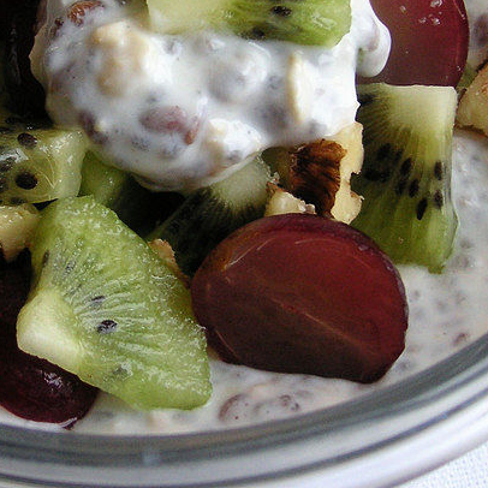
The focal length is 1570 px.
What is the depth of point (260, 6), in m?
0.192
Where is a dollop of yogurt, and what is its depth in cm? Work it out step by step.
Position in the image: (185, 75)
Edges: (34, 46), (356, 106)
Span in pixels = sqrt((356 - 34)**2 + (106 - 46)**2) = 328 px
Actual span ~ 4.0 cm
Depth = focal length * actual span / span in pixels = 1570 * 4.0 / 328 = 19.1 cm
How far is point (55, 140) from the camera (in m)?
0.192
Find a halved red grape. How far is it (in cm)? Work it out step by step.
Position in the image: (302, 299)
Edges: (194, 275), (408, 321)
Span in pixels = sqrt((408 - 194)**2 + (321 - 275)**2) = 219 px
Actual span ~ 2.5 cm
Depth = focal length * actual span / span in pixels = 1570 * 2.5 / 219 = 17.9 cm
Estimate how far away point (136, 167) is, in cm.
19.4
